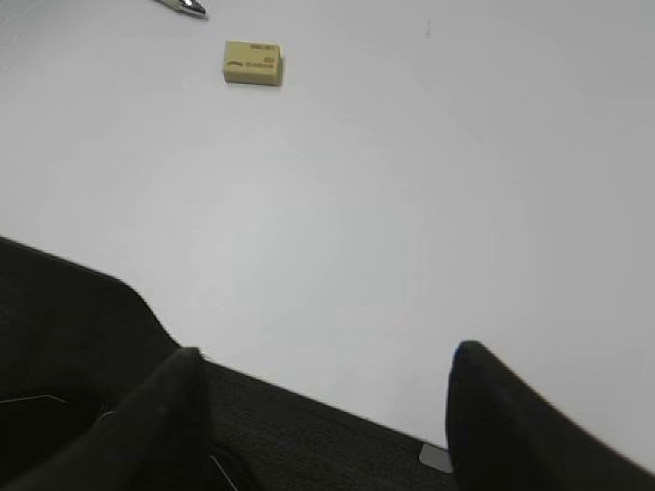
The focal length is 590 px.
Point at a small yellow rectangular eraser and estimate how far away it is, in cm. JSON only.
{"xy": [252, 62], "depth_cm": 34.2}
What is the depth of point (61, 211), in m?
0.325
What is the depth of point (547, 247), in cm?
32.5
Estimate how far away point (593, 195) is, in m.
0.335
